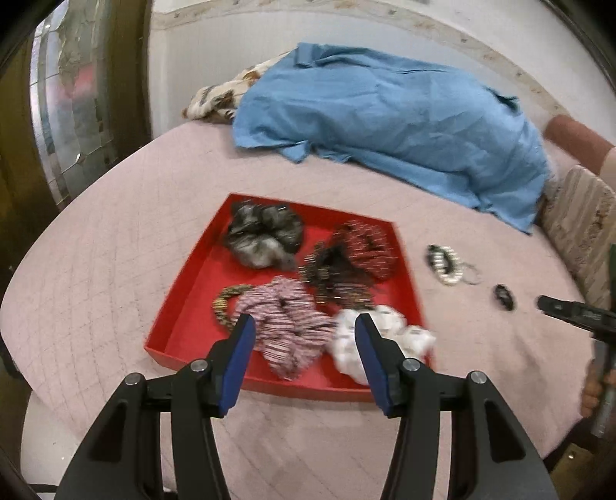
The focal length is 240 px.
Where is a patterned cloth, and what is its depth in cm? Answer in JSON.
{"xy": [293, 334], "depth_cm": 18.2}
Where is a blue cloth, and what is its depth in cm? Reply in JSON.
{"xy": [418, 122], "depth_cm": 47.4}
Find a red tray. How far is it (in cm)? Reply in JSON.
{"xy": [184, 330], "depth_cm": 18.8}
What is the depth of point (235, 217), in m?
0.25
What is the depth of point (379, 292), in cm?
26.4
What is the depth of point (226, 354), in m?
0.08
